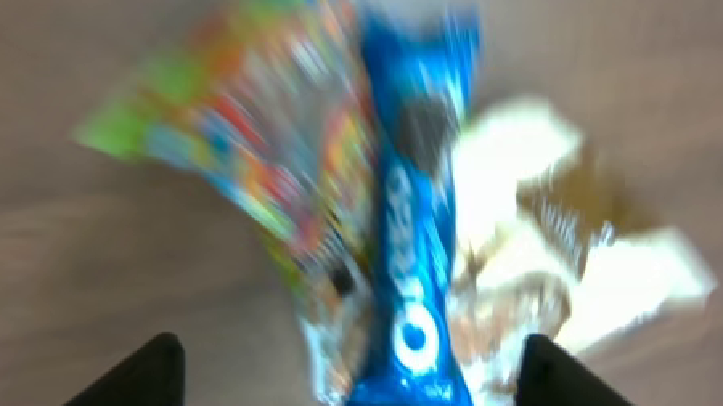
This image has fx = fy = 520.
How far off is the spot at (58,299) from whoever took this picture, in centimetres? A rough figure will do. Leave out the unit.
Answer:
30
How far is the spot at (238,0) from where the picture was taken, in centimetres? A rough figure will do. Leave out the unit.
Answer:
27
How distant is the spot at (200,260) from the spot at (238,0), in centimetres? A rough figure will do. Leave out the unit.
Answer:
15
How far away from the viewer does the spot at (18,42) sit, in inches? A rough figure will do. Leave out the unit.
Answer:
10
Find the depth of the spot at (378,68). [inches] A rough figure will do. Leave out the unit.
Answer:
10
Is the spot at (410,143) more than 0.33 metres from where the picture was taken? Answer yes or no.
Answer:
no
